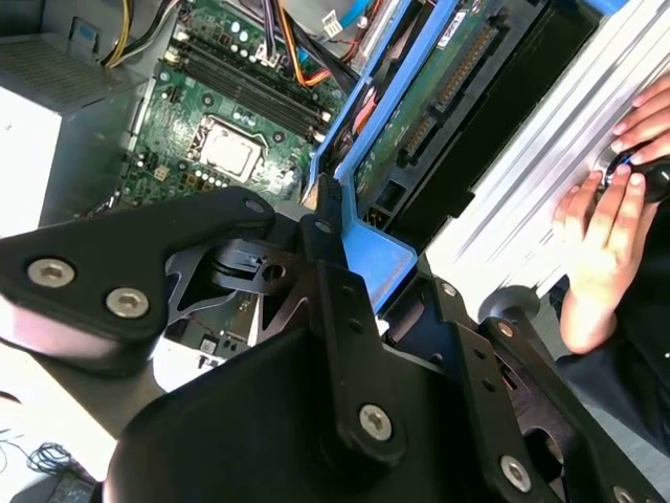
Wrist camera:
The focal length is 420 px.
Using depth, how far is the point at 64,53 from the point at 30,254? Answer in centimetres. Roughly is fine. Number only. 37
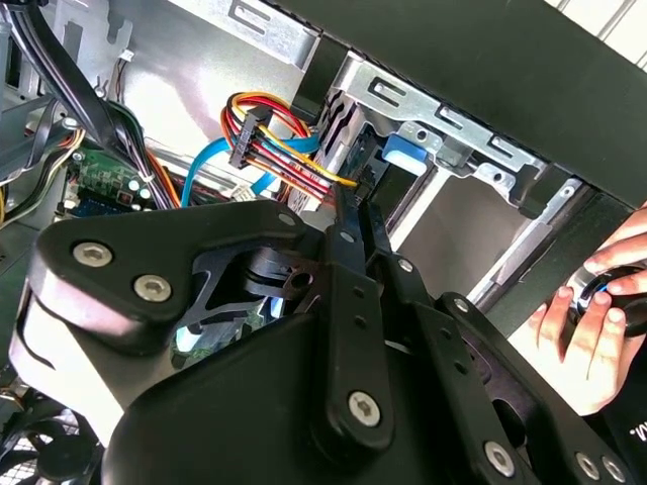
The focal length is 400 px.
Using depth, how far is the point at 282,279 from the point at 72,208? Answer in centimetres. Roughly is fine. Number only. 25
